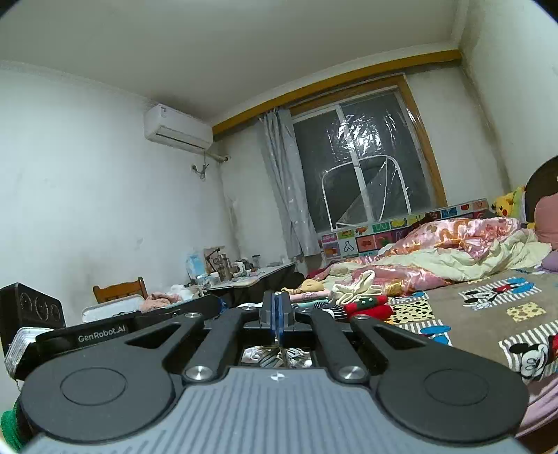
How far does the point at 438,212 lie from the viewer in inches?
79.63

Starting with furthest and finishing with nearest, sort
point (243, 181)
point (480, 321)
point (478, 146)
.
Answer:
point (243, 181) > point (478, 146) > point (480, 321)

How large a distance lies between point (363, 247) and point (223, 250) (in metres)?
1.353

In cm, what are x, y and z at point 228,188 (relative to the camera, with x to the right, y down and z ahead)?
(-55.5, -56.7, 300.0)

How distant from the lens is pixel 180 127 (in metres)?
2.234

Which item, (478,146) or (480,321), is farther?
(478,146)

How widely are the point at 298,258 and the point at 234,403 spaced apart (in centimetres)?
262.4

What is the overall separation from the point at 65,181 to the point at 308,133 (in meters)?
2.309

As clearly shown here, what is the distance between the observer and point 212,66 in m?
1.895

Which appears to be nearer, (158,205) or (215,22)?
(215,22)

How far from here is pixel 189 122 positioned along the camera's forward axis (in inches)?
93.68

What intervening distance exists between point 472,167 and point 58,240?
3.363m

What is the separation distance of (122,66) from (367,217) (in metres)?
2.599

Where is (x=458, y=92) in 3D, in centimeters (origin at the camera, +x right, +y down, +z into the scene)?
(184.5, -144.7, 181.9)

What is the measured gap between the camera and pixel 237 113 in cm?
268.1

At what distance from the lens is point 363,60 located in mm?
2035

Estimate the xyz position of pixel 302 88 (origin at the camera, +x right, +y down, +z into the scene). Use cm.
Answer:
(27.5, -151.1, 234.4)

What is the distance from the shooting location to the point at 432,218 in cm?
204.9

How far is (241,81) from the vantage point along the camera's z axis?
2.210 metres

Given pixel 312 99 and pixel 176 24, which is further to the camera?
pixel 312 99

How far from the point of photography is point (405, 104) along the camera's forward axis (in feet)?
6.994

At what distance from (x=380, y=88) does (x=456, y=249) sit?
6.087ft

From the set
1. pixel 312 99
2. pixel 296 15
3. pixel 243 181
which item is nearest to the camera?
pixel 296 15
